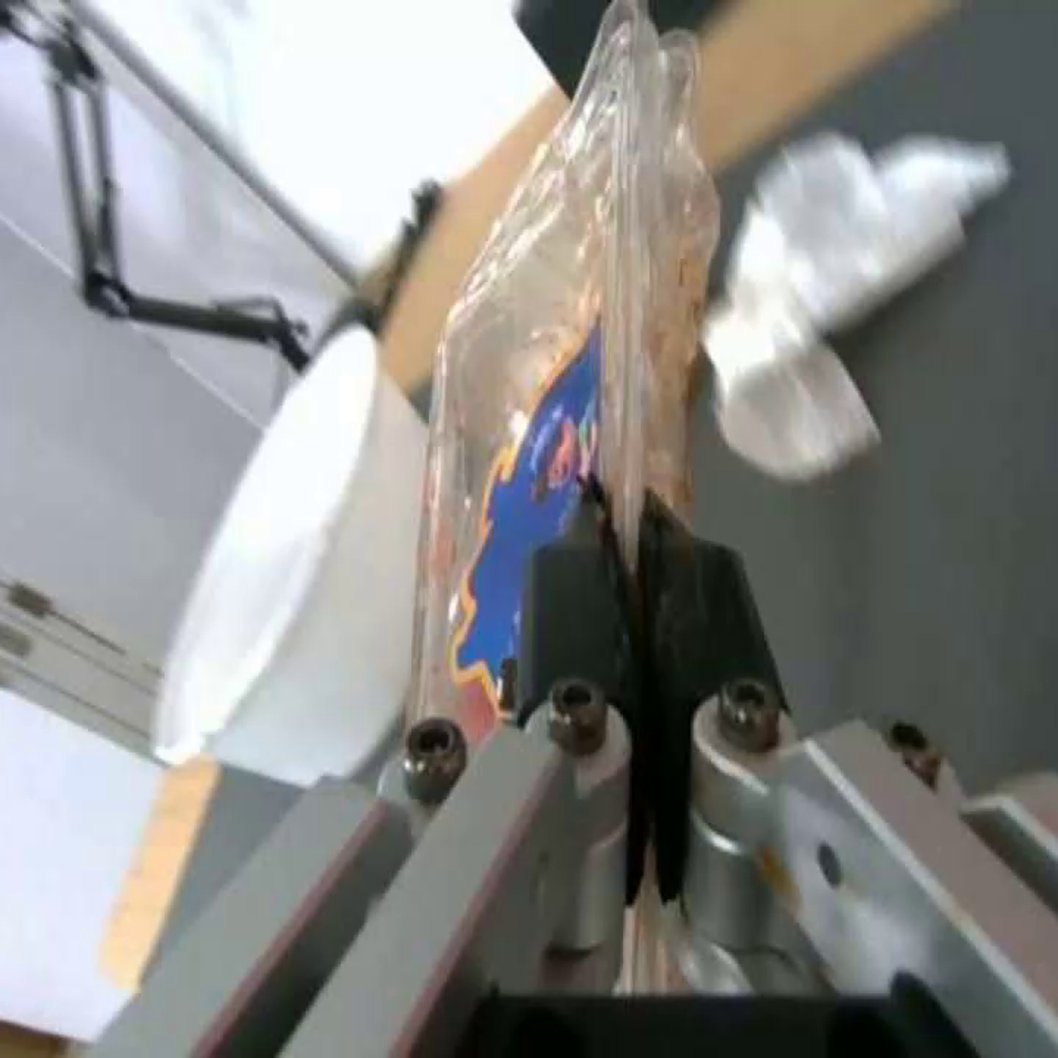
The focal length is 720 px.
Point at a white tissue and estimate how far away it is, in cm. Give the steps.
Location: (844, 229)
Edges: (745, 456), (903, 139)
Apparent size = √((903 - 745)² + (456 - 139)²) = 354 px
Actual size ≈ 14.4 cm
Distance from the camera = focal length × actual size / apparent size = 720 × 14.4 / 354 = 29.3 cm
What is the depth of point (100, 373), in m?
1.134
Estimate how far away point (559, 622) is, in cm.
10.8
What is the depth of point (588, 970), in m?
0.094
